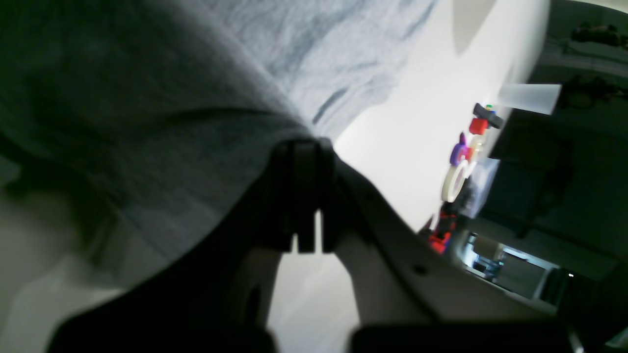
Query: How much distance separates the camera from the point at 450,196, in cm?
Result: 68.5 centimetres.
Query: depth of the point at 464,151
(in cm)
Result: 67.2 centimetres.
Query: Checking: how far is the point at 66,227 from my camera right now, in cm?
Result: 13.5 centimetres.
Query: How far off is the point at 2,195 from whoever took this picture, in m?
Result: 0.114 metres.
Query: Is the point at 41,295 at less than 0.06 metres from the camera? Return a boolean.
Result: False
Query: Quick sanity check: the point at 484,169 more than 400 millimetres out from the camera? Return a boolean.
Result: True
